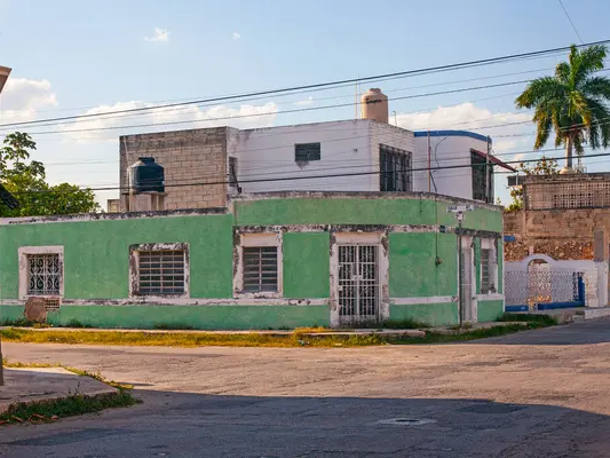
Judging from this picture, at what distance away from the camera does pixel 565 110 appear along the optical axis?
5005 centimetres

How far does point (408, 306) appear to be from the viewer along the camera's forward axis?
26718mm

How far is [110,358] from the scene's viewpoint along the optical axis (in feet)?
67.6

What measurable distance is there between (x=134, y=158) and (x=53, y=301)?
46.4ft

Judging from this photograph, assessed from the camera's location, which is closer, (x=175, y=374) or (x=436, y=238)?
(x=175, y=374)

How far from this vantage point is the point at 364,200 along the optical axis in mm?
26590

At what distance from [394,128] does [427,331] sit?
16715mm

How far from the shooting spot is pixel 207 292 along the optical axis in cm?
2743

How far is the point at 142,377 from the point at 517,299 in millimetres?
22624

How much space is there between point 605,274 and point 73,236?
75.0 feet

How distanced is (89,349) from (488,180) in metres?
24.1

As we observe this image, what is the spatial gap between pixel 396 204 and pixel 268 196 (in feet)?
11.8

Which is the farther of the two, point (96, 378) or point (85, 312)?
point (85, 312)

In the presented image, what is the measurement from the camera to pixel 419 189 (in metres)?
42.1

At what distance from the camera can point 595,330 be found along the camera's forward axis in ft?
92.0

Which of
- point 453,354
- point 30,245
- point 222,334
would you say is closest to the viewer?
point 453,354

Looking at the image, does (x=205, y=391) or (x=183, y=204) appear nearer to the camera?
(x=205, y=391)

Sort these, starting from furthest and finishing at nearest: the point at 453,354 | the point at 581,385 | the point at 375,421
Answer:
the point at 453,354 > the point at 581,385 > the point at 375,421

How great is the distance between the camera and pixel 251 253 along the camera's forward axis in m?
27.3

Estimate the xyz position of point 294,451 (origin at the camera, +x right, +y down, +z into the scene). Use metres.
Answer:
(-0.10, 2.05, 8.85)

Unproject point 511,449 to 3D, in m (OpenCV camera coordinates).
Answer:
(1.91, 2.04, 8.91)

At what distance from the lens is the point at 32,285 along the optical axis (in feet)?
101

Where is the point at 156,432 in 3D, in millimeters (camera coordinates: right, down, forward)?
(-1611, 2200, 10360)
